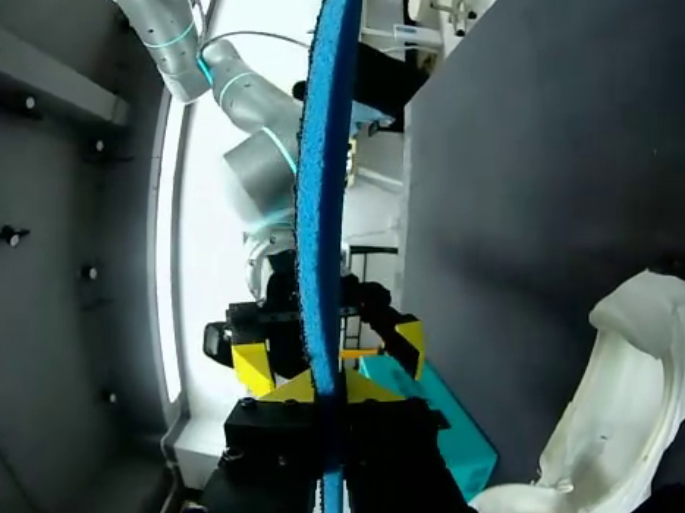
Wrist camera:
Input: What's the depth of the spot at pixel <418, 18> in this frame in metres?
Output: 1.73 meters
Input: How far is the spot at pixel <214, 368> from where the picture was taken in metres?
Output: 3.15 meters
Input: how much further back is the spot at pixel <235, 261> compared to the spot at pixel <311, 292>
(Unit: metres)
Output: 2.95 meters
Input: Tell me how far into the scene the spot at pixel <446, 323> sits, measured from the camera. (Unit: metres)
Output: 0.55 meters
Input: Compute the depth of the spot at pixel <151, 93> in camera coordinates. (Unit: metres)
Output: 2.45 meters
Input: Need depth of the spot at pixel <308, 412> from the camera. (Unit: metres)
Output: 0.08 meters
Input: Estimate the distance that separates the spot at pixel <308, 412> and the spot at pixel <311, 292>. (Unit: metres)
Output: 0.04 meters
Input: distance the spot at pixel <214, 368> and the spot at pixel <151, 93>
(Unit: metres)
Output: 3.11 meters
